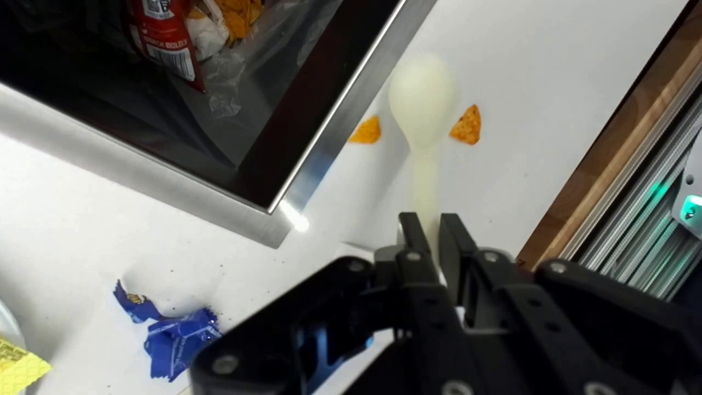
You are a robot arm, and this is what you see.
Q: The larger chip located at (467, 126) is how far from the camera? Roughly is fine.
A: Roughly 0.27 m
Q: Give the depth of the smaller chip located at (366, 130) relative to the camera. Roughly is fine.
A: Roughly 0.23 m
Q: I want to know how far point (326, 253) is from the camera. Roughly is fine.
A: Roughly 0.25 m
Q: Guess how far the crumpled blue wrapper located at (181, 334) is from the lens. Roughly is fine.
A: Roughly 0.22 m
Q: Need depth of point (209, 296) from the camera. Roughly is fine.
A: Roughly 0.22 m
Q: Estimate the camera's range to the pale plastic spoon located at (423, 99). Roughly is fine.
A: Roughly 0.20 m
